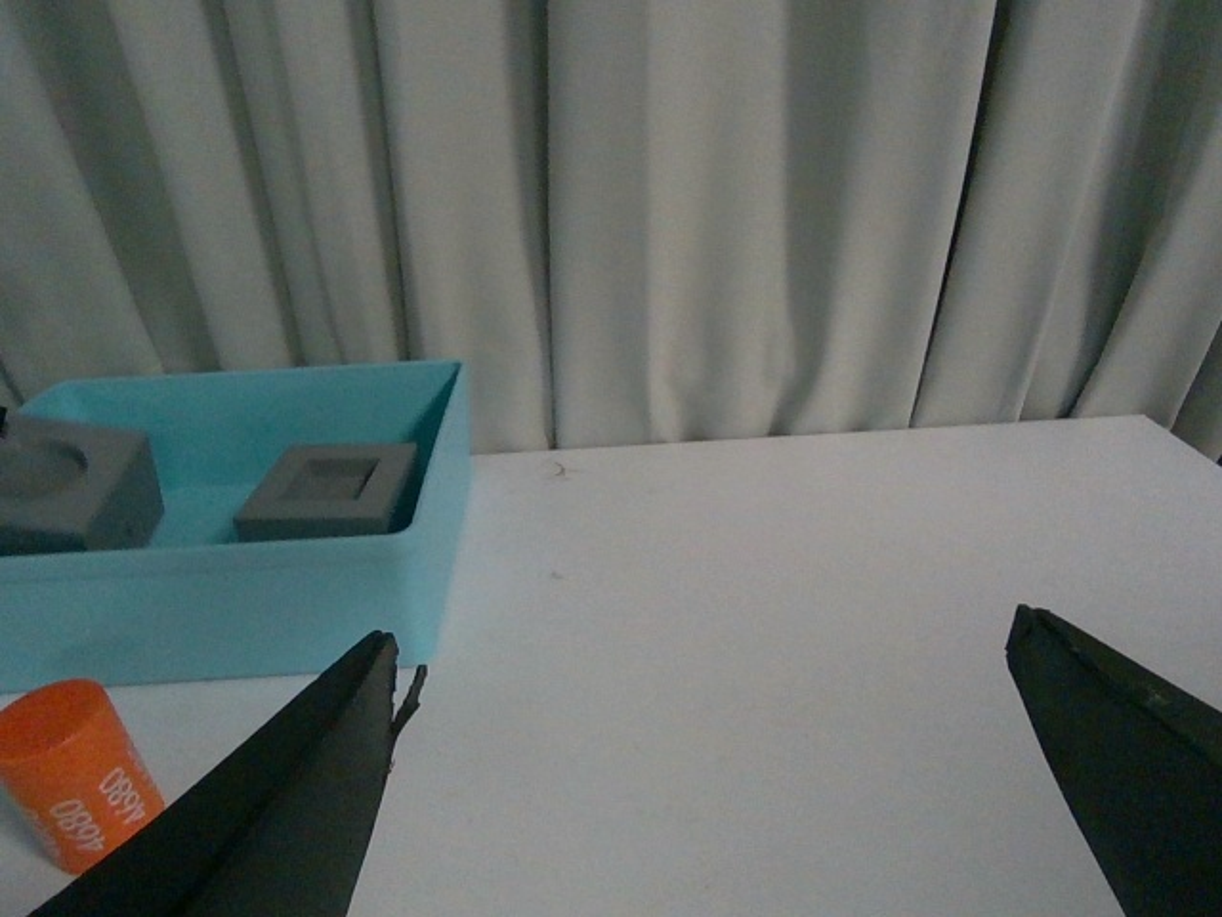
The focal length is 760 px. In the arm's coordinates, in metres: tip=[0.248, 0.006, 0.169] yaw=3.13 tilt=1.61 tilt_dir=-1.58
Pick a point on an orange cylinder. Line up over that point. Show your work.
Orange cylinder: pixel (77, 774)
Going straight down, the gripper lands: below the image
Gap right in the image ≈ -0.244 m
Gap up in the image ≈ 0.144 m
Image right, in the arm's axes = (cos(yaw), sin(yaw)) = (cos(3.13), sin(3.13)) = (-1.000, 0.012)
Image up, in the arm's axes = (-sin(yaw), cos(yaw)) = (-0.012, -1.000)
Move = gap right × image right + gap up × image up = -0.244 × (-1.000, 0.012) + 0.144 × (-0.012, -1.000) = (0.242, -0.147) m
Goal = tip + move = (0.248, 0.006) + (0.242, -0.147) = (0.490, -0.141) m
Length of the move = √(0.242² + (-0.147)²) = 0.283 m
Already lined up (within 0.02 m)? 0.283 ≥ 0.02, so no
